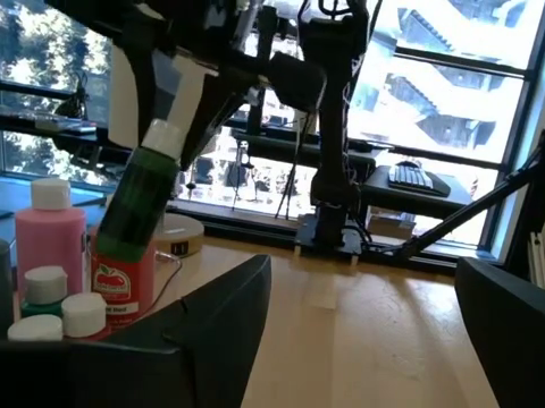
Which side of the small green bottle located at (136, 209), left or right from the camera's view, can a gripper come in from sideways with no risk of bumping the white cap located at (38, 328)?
Right
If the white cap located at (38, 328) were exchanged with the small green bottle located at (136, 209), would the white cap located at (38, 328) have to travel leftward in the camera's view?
No
